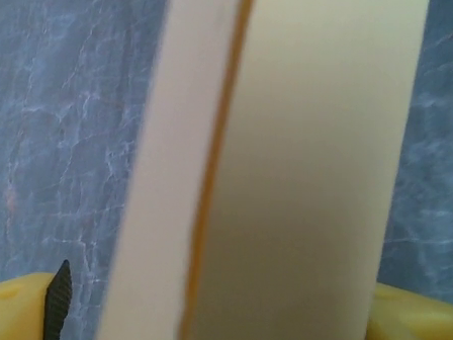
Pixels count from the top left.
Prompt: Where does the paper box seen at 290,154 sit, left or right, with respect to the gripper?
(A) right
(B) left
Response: (A) right

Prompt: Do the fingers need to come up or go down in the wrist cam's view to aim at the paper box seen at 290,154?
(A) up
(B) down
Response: (A) up

